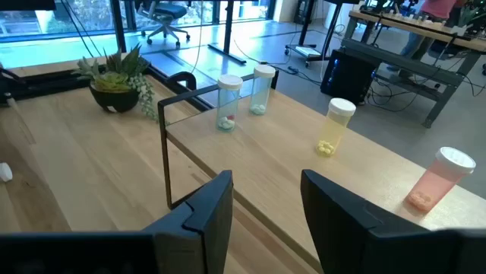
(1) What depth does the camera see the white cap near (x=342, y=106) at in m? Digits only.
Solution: 0.250
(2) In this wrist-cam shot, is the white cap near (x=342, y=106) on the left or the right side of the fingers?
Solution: right
